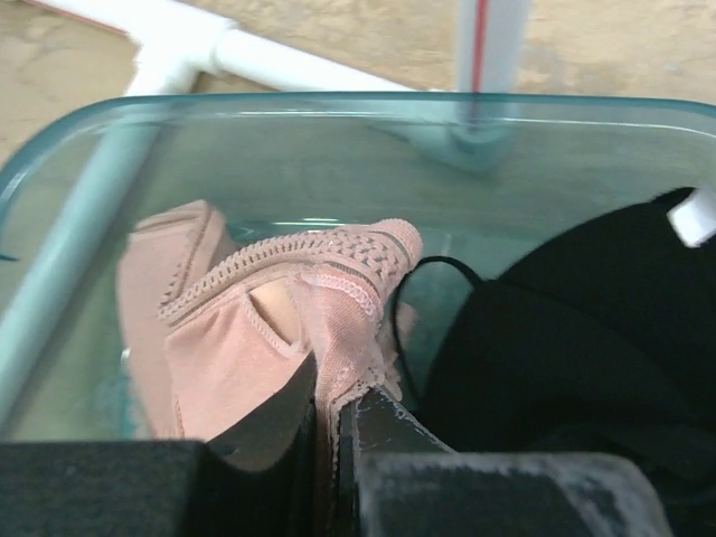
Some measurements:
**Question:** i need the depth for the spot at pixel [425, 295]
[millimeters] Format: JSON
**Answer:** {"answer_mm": 258}

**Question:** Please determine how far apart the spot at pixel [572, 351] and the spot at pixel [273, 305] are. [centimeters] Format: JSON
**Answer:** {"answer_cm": 11.6}

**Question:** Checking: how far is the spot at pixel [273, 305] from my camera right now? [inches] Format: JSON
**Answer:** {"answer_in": 6.0}

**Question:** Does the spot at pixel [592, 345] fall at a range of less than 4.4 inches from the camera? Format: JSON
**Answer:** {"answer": false}

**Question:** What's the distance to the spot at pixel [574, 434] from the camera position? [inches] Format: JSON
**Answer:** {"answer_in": 7.0}

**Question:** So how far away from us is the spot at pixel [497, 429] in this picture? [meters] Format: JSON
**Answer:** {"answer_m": 0.191}

